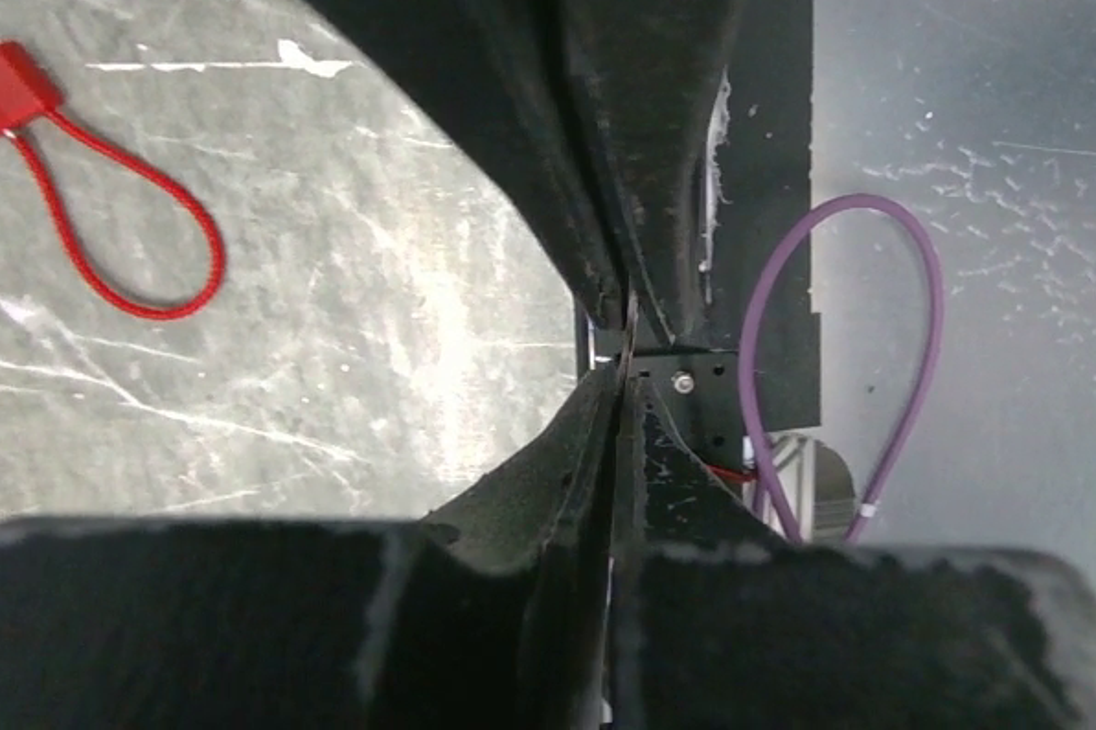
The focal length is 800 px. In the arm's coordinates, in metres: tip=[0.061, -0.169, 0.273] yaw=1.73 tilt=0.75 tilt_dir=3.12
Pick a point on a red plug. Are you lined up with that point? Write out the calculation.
Red plug: pixel (0, 87)
Spot straight below the gripper: (560, 249)
Error right in the image ≈ -0.240 m
Error up in the image ≈ 0.074 m
Image right, in the arm's axes = (cos(yaw), sin(yaw)) = (cos(1.73), sin(1.73)) = (-0.159, 0.987)
Image up, in the arm's axes = (-sin(yaw), cos(yaw)) = (-0.987, -0.159)
Move = error right × image right + error up × image up = -0.240 × (-0.159, 0.987) + 0.074 × (-0.987, -0.159) = (-0.035, -0.249) m
Target = tip + move = (0.061, -0.169) + (-0.035, -0.249) = (0.026, -0.418) m
Distance to move = √((-0.035)² + (-0.249)²) = 0.251 m
Lined up (within 0.02 m)? 0.251 ≥ 0.02, so no
